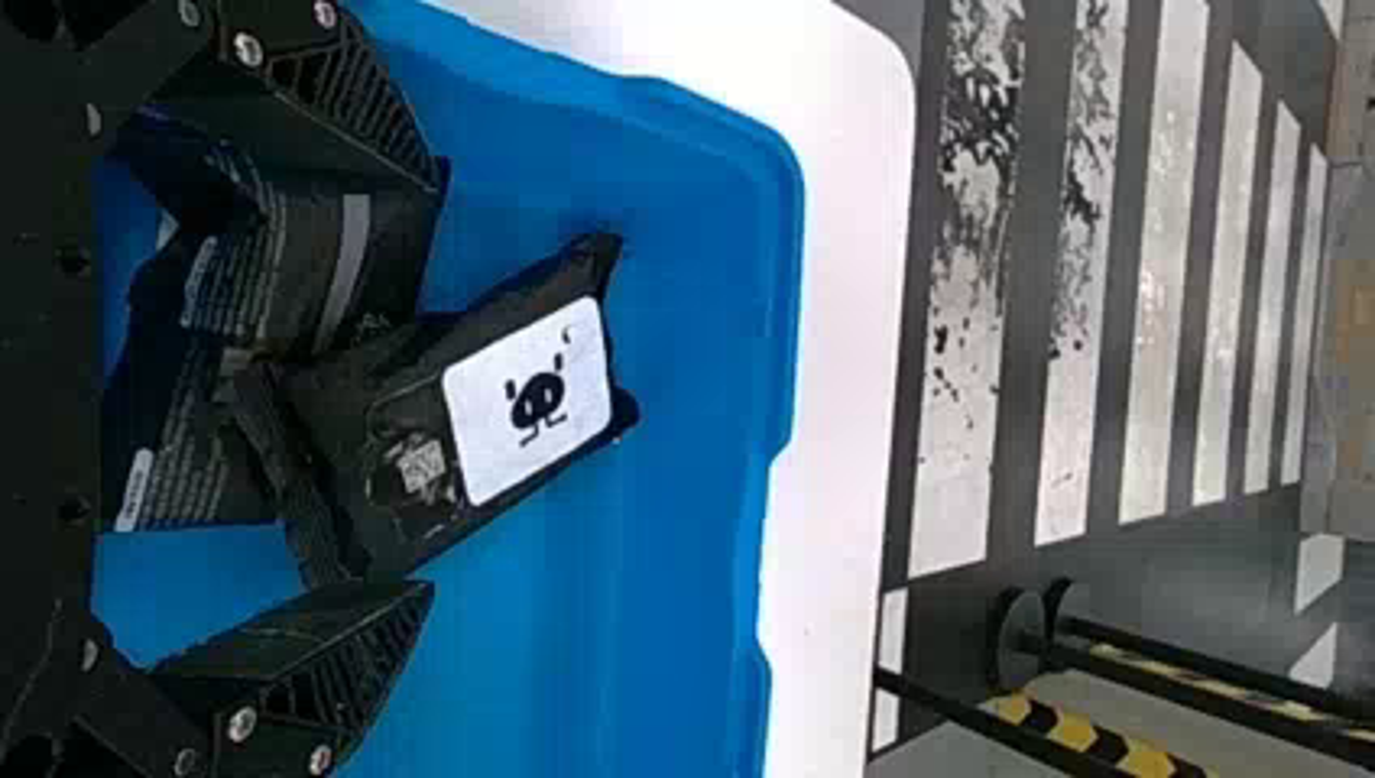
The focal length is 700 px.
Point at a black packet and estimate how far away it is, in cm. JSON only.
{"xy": [406, 432], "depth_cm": 20.4}
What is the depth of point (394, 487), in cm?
20.5
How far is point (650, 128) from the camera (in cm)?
23.4
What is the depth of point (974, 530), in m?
2.045
